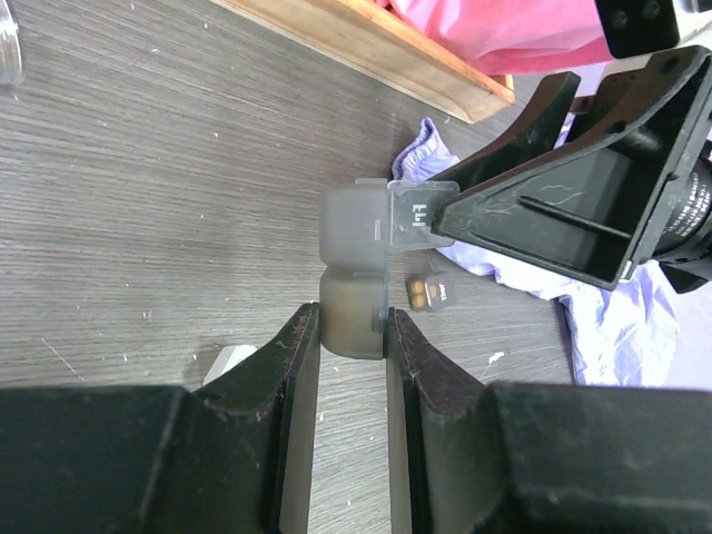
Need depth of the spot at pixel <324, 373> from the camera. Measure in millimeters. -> about 289 millimeters
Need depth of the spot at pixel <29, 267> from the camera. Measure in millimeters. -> about 188 millimeters
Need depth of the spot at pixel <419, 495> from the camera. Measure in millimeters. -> about 70 millimeters
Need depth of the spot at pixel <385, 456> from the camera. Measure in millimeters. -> about 316 millimeters
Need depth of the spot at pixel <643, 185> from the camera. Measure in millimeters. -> about 176 millimeters
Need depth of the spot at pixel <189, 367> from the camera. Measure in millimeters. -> about 229 millimeters
